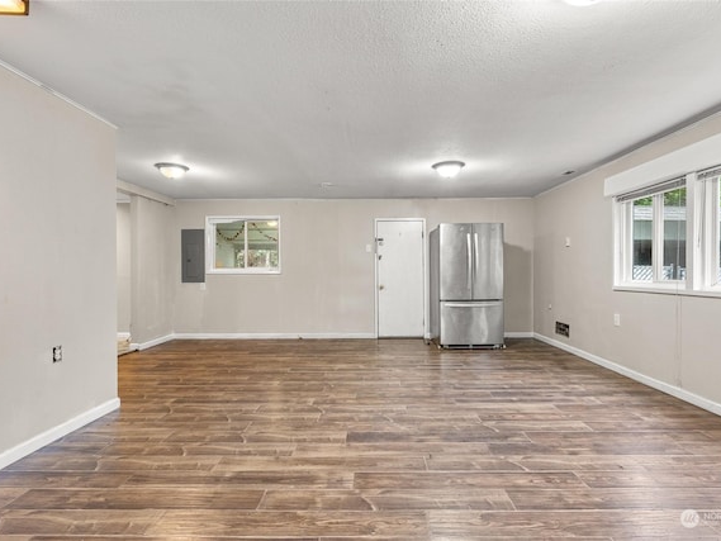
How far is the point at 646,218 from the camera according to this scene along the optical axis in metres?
3.59

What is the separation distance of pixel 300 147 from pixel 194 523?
294 centimetres

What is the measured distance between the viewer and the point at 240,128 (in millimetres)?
3024

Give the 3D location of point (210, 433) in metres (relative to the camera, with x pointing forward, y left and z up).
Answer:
(2.46, 1.00, -1.09)

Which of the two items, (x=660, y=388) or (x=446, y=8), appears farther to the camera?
(x=660, y=388)

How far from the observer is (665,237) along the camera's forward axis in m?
3.32

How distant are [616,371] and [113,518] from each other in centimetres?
435

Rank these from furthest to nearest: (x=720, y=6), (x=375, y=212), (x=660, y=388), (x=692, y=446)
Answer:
(x=375, y=212), (x=660, y=388), (x=692, y=446), (x=720, y=6)

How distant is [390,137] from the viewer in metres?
3.19

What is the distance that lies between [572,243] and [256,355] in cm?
436

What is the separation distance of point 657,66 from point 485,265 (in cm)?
325

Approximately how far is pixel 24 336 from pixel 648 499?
11.3 ft

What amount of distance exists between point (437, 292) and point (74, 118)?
4350mm

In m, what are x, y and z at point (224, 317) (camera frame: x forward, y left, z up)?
(6.00, 2.20, -0.76)

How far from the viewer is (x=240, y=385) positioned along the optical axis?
11.5ft

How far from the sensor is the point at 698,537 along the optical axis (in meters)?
1.45

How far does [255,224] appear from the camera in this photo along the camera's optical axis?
6074 mm

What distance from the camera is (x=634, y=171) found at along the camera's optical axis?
3456 millimetres

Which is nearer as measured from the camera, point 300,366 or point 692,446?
point 692,446

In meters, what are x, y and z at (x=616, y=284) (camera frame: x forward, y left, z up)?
(3.84, -2.74, -0.15)

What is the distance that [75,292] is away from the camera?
258 cm

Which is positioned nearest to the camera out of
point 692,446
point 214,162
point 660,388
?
point 692,446

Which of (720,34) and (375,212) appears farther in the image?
(375,212)
